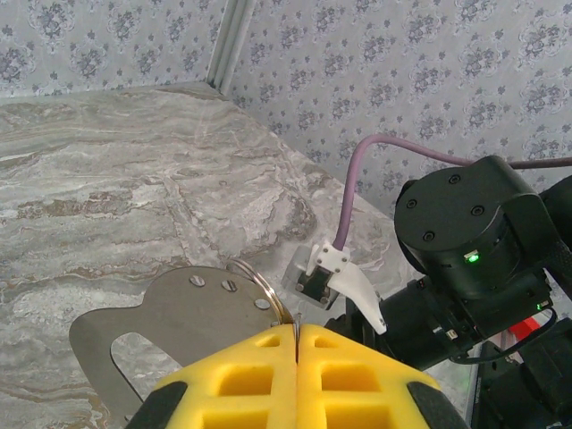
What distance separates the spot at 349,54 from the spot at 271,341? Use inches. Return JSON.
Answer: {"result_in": 27.9}
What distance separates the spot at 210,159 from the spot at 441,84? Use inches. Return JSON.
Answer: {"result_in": 17.0}
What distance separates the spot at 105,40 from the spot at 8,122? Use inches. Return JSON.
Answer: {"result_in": 8.7}
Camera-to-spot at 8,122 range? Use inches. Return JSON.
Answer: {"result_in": 17.8}
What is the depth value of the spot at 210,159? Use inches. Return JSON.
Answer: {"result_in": 22.6}
